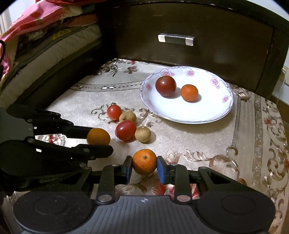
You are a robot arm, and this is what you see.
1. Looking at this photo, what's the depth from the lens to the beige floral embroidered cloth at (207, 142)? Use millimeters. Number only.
197
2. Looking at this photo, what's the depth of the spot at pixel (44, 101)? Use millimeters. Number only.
301
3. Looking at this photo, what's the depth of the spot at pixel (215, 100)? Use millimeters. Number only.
239
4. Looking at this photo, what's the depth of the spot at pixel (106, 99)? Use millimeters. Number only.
296
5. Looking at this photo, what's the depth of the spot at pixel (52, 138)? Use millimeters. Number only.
236
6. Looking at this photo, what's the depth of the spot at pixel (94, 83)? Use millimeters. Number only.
352
